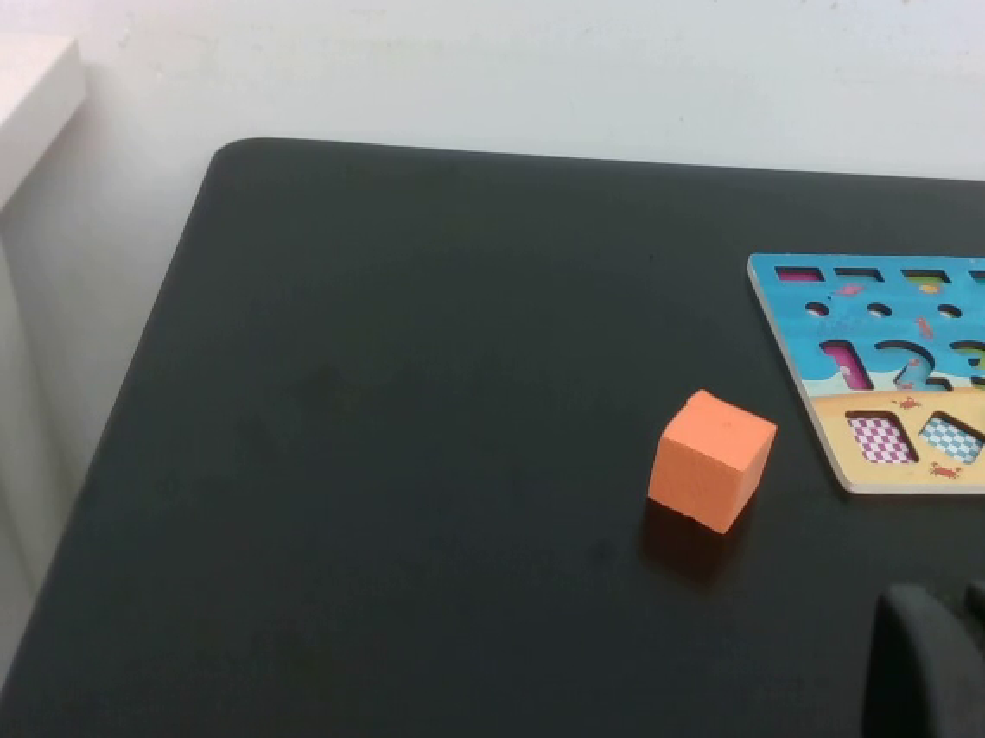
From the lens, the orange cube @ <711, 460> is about 38.0 centimeters away.
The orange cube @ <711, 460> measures 4.1 centimeters across.
